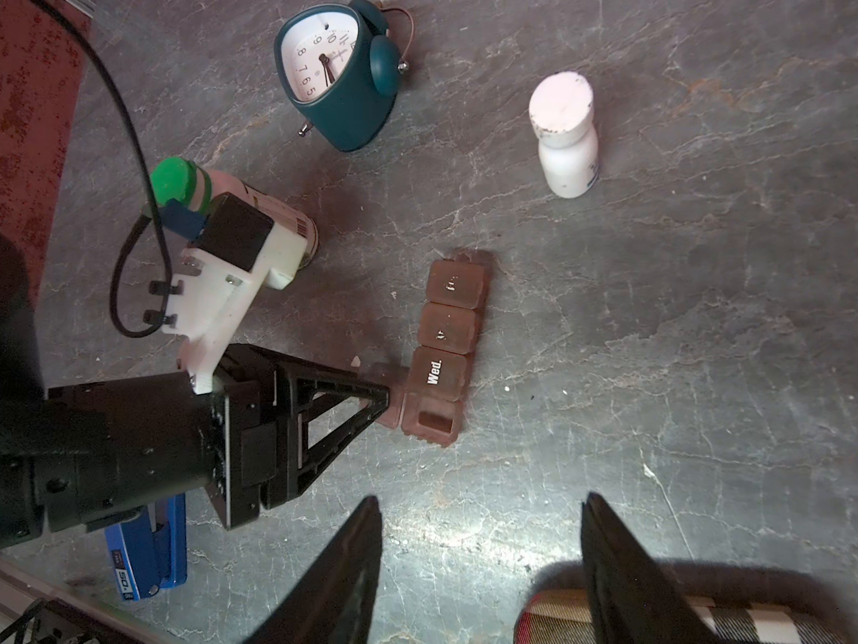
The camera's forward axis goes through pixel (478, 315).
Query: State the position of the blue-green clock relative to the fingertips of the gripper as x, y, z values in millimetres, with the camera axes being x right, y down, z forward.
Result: (-104, -231, 179)
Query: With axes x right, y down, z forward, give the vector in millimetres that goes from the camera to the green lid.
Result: (-188, -78, 224)
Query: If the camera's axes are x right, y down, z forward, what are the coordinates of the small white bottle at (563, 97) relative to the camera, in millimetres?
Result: (43, -101, 181)
